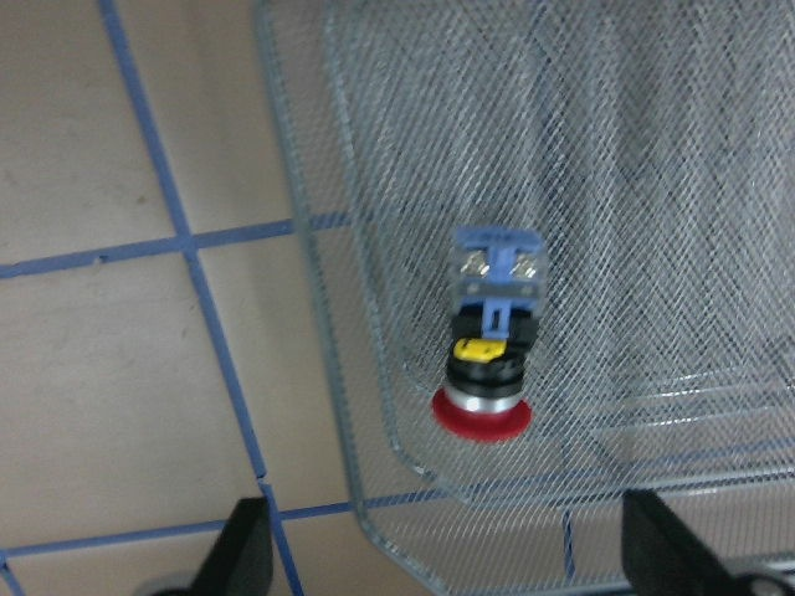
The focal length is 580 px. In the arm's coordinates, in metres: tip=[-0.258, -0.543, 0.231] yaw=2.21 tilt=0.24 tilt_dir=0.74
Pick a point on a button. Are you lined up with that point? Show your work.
Button: at (491, 337)
Where the gripper would land: (408, 263)
Offset right in the picture ≈ 0.038 m
Offset up in the picture ≈ -0.009 m
Picture right, in the arm's axes = (cos(yaw), sin(yaw)) = (cos(2.21), sin(2.21)) = (-0.597, 0.803)
Picture up, in the arm's axes = (-sin(yaw), cos(yaw)) = (-0.803, -0.597)
Move = offset right * picture right + offset up * picture up = 0.038 * (-0.597, 0.803) + (-0.009) * (-0.803, -0.597) = (-0.015, 0.036) m
Target = tip + move = (-0.258, -0.543) + (-0.015, 0.036) = (-0.273, -0.507) m
Distance to move = sqrt((-0.015)^2 + 0.036^2) = 0.039 m
Lined up (within 0.02 m)? 0.039 >= 0.02, so no
